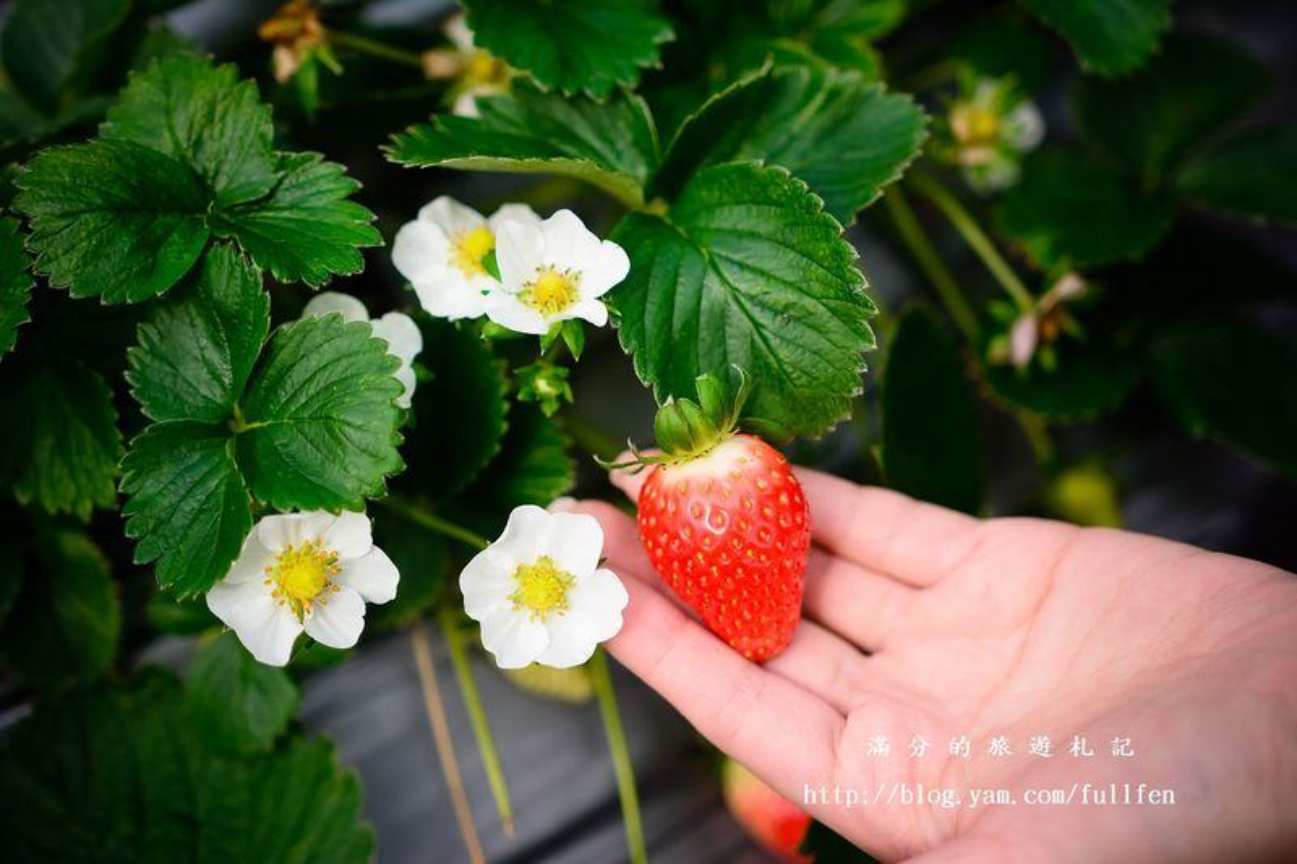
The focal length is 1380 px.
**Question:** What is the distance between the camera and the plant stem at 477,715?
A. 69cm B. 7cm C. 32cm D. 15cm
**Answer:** C.

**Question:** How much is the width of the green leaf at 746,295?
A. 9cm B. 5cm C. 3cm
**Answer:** B.

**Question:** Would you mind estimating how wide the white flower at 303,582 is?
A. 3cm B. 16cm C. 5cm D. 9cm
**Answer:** A.

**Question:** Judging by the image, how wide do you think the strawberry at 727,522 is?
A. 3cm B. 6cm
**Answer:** A.

